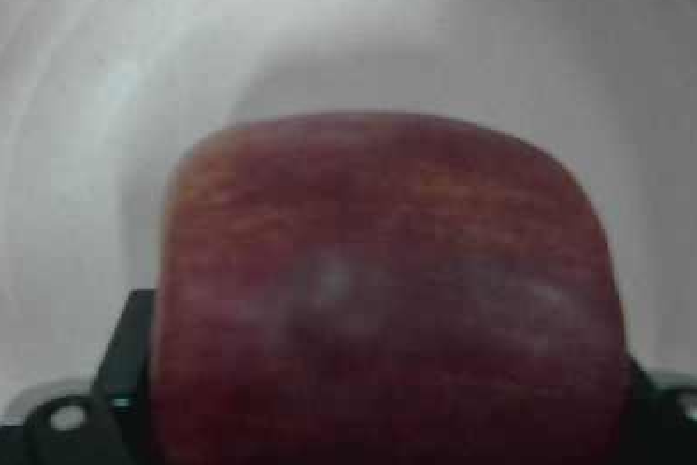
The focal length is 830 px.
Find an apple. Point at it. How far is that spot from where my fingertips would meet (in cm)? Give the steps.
Where the fingertips would meet: at (352, 328), depth ≈ 15.9 cm
Apple: at (391, 370), depth ≈ 10.5 cm
Ahead = object depth - fingertip depth = 10.5 - 15.9 = -5.4 cm
Right of the fingertips ≈ 0.1 cm
Down from the fingertips ≈ -0.8 cm
Total distance = sqrt(ahead^2 + right^2 + down^2) = sqrt((-5.4)^2 + 0.1^2 + (-0.8)^2) = 5.5 cm
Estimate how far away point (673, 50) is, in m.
0.159
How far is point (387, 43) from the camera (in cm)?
16.3
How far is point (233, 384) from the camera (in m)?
0.107
